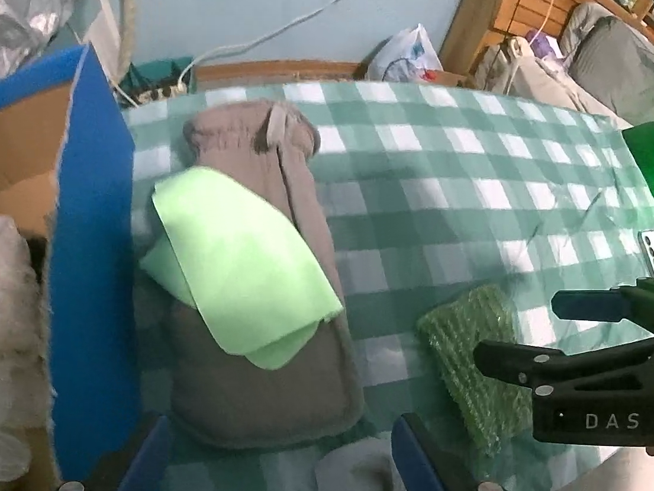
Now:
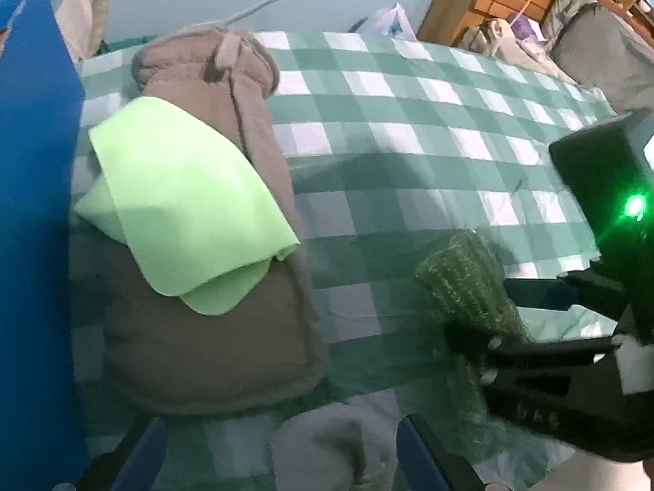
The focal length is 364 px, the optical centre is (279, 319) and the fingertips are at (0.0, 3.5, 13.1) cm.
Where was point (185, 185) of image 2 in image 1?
[244, 256]
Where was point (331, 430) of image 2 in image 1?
[366, 461]
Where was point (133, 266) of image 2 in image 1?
[203, 328]
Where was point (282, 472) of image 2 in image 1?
out of view
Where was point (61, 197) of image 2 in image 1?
[124, 251]
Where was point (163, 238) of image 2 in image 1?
[227, 305]
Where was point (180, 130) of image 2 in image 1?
[236, 203]
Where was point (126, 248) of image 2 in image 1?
[197, 313]
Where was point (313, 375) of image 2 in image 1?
[353, 415]
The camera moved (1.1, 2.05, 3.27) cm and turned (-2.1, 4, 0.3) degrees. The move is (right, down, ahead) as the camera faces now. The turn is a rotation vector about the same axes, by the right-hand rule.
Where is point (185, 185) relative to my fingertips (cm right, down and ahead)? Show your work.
Same point in image 1: (244, 256)
Lens distortion: too large to triangulate
Depth by eye ≈ 15.0 cm
Right of the camera ≈ -4.2 cm
Down from the camera ≈ -6.0 cm
Offset = (right, down, depth) − fingertips = (-4.2, -6.0, 15.0) − (0.0, 3.5, 13.1) = (-4.2, -9.5, 1.9) cm
Between the fingers? no
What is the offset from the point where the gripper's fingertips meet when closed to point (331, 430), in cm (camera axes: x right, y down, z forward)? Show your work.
Same point in image 1: (366, 461)
Lens distortion: too large to triangulate
Depth by eye ≈ 13.9 cm
Right of the camera ≈ 2.1 cm
Down from the camera ≈ 4.4 cm
Offset = (right, down, depth) − fingertips = (2.1, 4.4, 13.9) − (0.0, 3.5, 13.1) = (2.1, 0.9, 0.8) cm
Between the fingers? maybe
